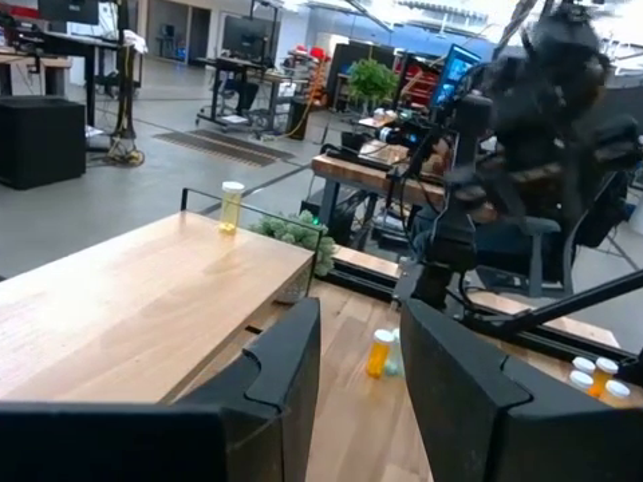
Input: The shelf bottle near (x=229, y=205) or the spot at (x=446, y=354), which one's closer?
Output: The spot at (x=446, y=354).
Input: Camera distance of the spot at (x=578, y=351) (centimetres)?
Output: 71.4 cm.
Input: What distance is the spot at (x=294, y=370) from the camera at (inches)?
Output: 2.6 in.
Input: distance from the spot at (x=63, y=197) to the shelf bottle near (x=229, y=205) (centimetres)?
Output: 293.0 cm.
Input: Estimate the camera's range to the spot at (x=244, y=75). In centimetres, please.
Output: 539.7 cm.
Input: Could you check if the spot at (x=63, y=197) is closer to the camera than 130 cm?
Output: No.
